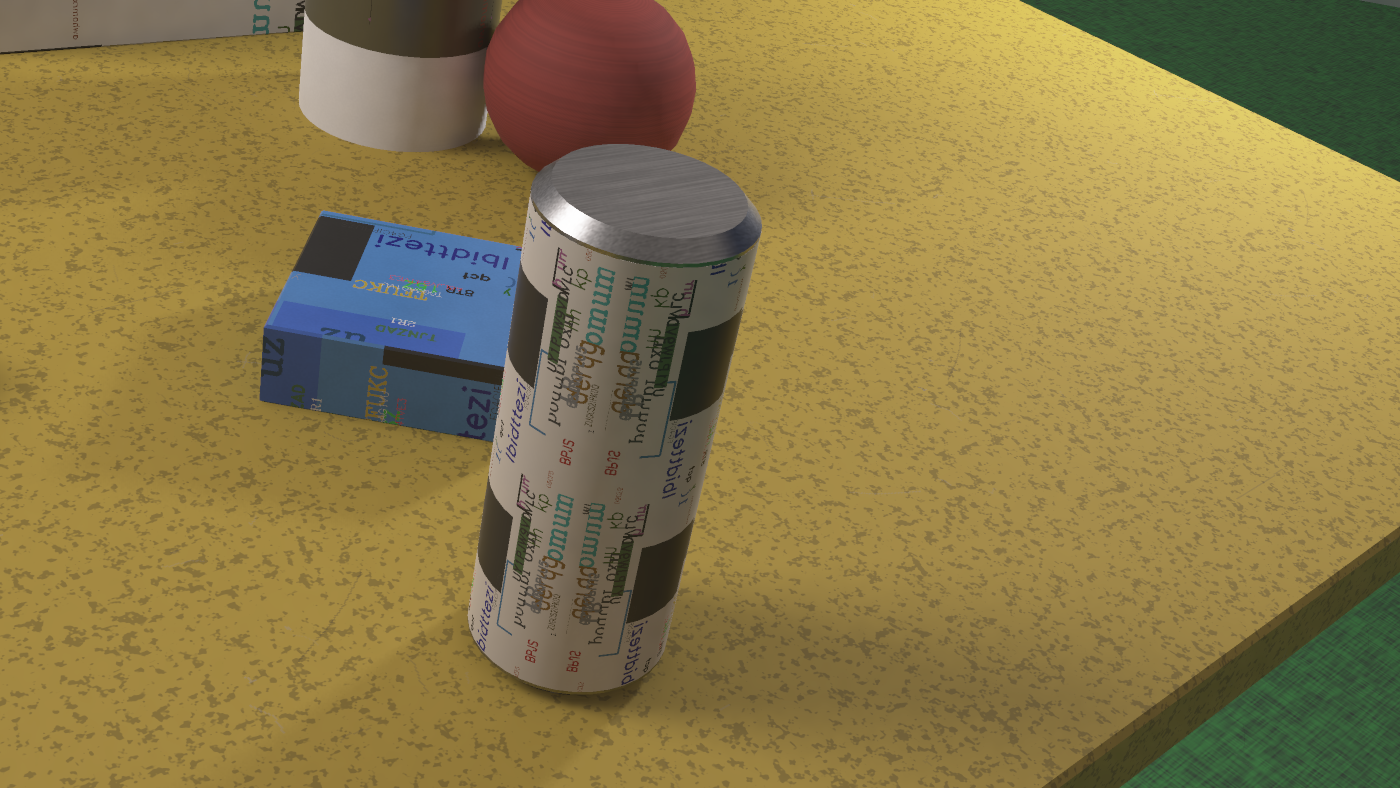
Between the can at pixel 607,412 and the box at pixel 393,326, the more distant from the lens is the box.
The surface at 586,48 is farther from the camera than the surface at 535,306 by 25cm.
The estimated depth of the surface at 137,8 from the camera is 71cm.
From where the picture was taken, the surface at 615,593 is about 42cm away.
